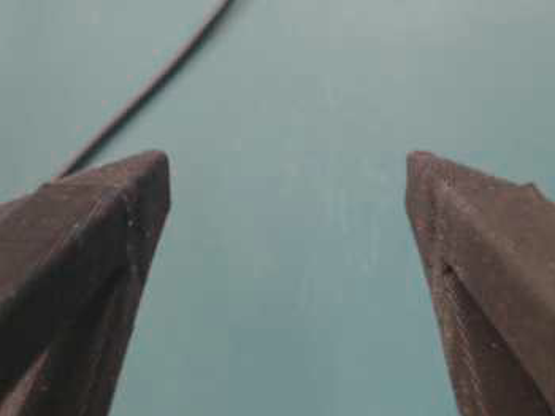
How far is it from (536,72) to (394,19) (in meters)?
0.047

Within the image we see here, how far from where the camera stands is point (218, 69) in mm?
313

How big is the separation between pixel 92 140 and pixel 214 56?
4.6cm

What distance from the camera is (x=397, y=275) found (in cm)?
28.5

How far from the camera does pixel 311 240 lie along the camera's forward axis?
0.289 meters

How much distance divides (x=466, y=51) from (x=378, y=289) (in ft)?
0.279

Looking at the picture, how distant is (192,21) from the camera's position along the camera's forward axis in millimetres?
321

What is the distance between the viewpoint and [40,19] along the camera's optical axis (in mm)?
320

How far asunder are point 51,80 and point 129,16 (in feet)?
0.106

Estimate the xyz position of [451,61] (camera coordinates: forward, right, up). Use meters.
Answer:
(0.316, 0.054, 0.045)

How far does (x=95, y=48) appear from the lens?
0.316m

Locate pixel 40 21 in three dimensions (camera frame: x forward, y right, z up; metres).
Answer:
(0.319, -0.074, 0.058)

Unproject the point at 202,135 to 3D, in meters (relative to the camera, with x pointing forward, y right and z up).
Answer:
(0.303, -0.022, 0.021)

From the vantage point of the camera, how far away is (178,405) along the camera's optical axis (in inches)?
10.61

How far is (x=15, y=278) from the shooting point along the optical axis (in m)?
0.084

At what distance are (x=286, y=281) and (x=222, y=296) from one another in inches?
0.70

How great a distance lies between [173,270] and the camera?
28.5cm

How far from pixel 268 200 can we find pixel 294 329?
0.039m
